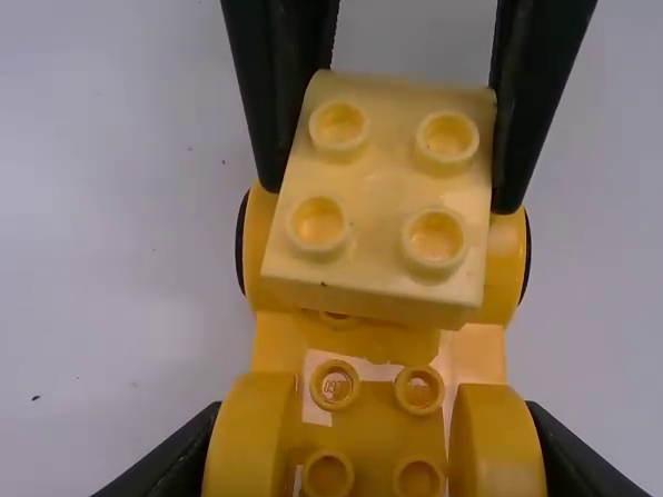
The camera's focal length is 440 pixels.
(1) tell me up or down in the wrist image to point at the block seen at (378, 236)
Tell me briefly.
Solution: Up, as the camera sees it.
